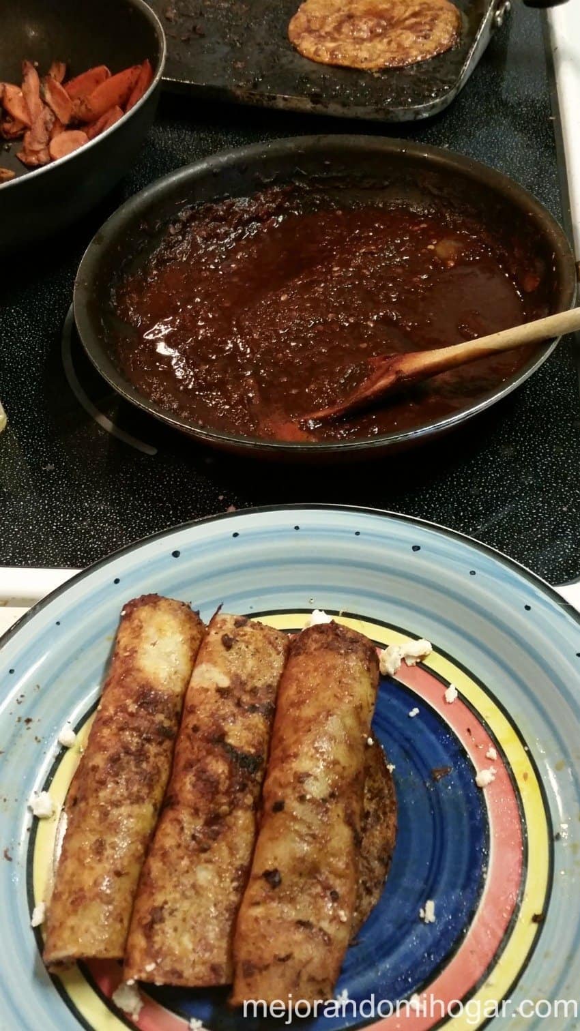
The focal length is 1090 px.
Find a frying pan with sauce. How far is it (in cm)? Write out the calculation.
Pixel: (338, 189)
Endpoints: (74, 297), (566, 243)
Size in pixels = √((566 − 74)² + (297 − 243)²) = 495 px
Actual size ≈ 28.9 cm
Distance from the camera = focal length × actual size / size in pixels = 1090 × 28.9 / 495 = 63.6 cm
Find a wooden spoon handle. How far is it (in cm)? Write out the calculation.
Pixel: (444, 360)
Endpoints: (303, 418), (578, 312)
Size in pixels = √((578 − 303)² + (418 − 312)²) = 295 px
Actual size ≈ 14.8 cm
Distance from the camera = focal length × actual size / size in pixels = 1090 × 14.8 / 295 = 54.7 cm
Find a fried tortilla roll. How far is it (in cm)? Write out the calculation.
Pixel: (310, 821)
Endpoints: (282, 997), (338, 626)
Size in pixels = √((338 − 282)² + (997 − 626)²) = 375 px
Actual size ≈ 14.1 cm
Distance from the camera = focal length × actual size / size in pixels = 1090 × 14.1 / 375 = 41.0 cm
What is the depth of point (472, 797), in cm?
44.0
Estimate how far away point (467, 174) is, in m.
0.647
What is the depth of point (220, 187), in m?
0.679
